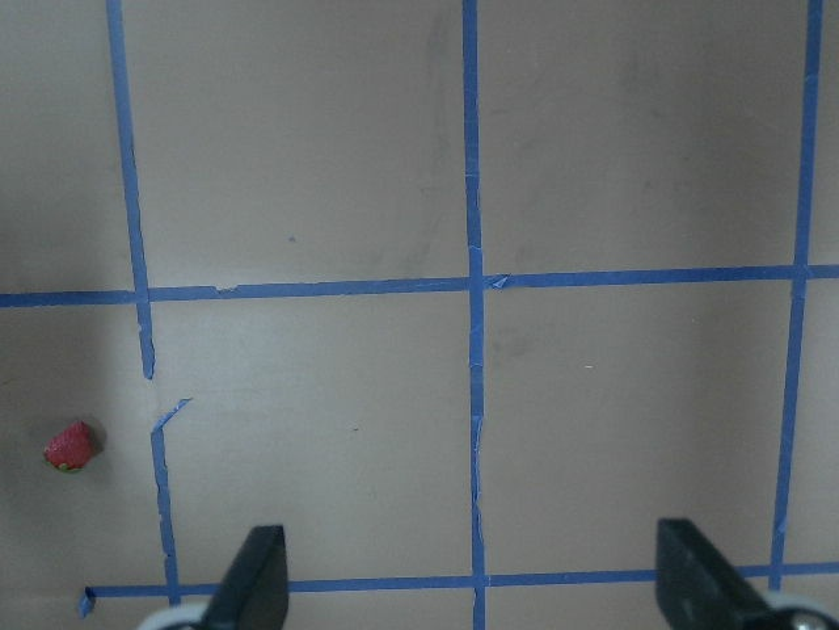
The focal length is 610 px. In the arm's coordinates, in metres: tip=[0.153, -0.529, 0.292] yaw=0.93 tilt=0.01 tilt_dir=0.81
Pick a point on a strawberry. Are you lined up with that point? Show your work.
Strawberry: at (68, 452)
Where the gripper would land: (439, 354)
Gap right in the image ≈ -0.268 m
Gap up in the image ≈ -0.062 m
Image right, in the arm's axes = (cos(yaw), sin(yaw)) = (cos(0.93), sin(0.93)) = (0.598, 0.802)
Image up, in the arm's axes = (-sin(yaw), cos(yaw)) = (-0.802, 0.598)
Move = gap right * image right + gap up * image up = -0.268 * (0.598, 0.802) + (-0.062) * (-0.802, 0.598) = (-0.111, -0.252) m
New position = tip + move = (0.153, -0.529) + (-0.111, -0.252) = (0.042, -0.781) m
Length of the move = sqrt((-0.111)^2 + (-0.252)^2) = 0.275 m
Lined up (within 0.02 m)? 0.275 >= 0.02, so no
